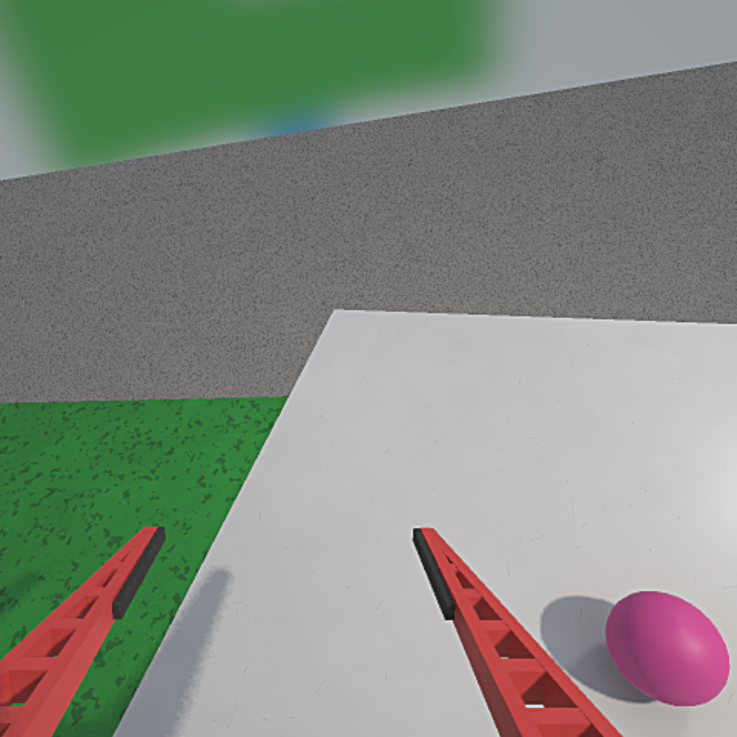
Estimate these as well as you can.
> In the wrist image, what vertical offset does the ball at (667, 648) have from the end effector's pointing axis, in centimeters? Positive means up.
-5.9
> The ball at (667, 648) — left of the gripper or not?
No.
> Point (602, 410): how far in front of the fingers, along the direction the hand points, in centimeters?
17.1
> From the wrist camera view, is point (614, 430) on the gripper's left side?
No.
> The ball at (667, 648): still ahead of the fingertips after they advance 0.7cm in the direction they face?
Yes.
> How far must I push the gripper forward so the fingertips line up with point (614, 430), in centimeters?
15.5
